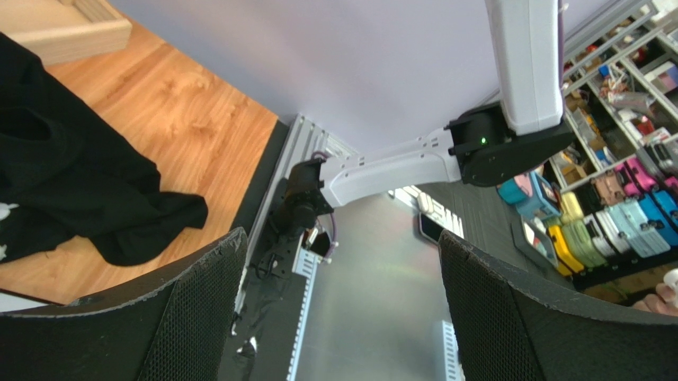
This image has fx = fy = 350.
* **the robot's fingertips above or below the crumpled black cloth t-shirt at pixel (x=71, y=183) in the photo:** below
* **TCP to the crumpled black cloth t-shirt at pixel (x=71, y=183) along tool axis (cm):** 16.8
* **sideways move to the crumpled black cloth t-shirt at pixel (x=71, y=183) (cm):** 30.4 to the left
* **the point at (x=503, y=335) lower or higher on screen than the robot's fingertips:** lower
